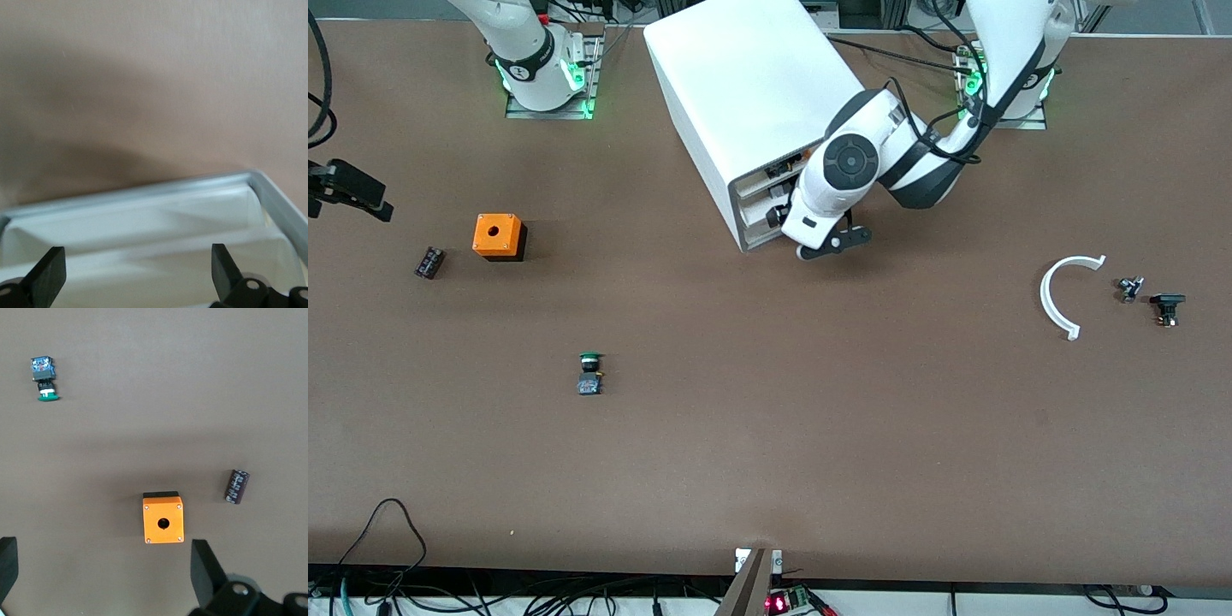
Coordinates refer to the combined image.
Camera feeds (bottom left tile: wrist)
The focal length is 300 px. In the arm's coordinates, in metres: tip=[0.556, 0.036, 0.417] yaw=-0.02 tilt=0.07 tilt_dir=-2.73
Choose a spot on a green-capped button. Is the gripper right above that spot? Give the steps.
Green-capped button: at (43, 381)
Where the gripper would land: (132, 438)
Gap right in the image ≈ -0.163 m
Gap up in the image ≈ 0.112 m
Image right, in the arm's axes = (cos(yaw), sin(yaw)) = (cos(-0.02), sin(-0.02)) = (1.000, -0.020)
Image up, in the arm's axes = (-sin(yaw), cos(yaw)) = (0.020, 1.000)
Move = gap right × image right + gap up × image up = -0.163 × (1.000, -0.020) + 0.112 × (0.020, 1.000) = (-0.161, 0.115) m
New position = tip + move = (0.556, 0.036) + (-0.161, 0.115) = (0.395, 0.151) m
Length of the move = √((-0.161)² + 0.115²) = 0.198 m
Lined up (within 0.02 m)? 0.198 ≥ 0.02, so no
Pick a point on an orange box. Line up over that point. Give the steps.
Orange box: at (164, 519)
Where the gripper would land: (132, 438)
Gap right in the image ≈ 0.062 m
Gap up in the image ≈ -0.151 m
Image right, in the arm's axes = (cos(yaw), sin(yaw)) = (cos(-0.02), sin(-0.02)) = (1.000, -0.020)
Image up, in the arm's axes = (-sin(yaw), cos(yaw)) = (0.020, 1.000)
Move = gap right × image right + gap up × image up = 0.062 × (1.000, -0.020) + (-0.151) × (0.020, 1.000) = (0.059, -0.152) m
New position = tip + move = (0.556, 0.036) + (0.059, -0.152) = (0.615, -0.116) m
Length of the move = √(0.059² + (-0.152)²) = 0.163 m
Lined up before the move (within 0.02 m)? 0.163 ≥ 0.02, so no
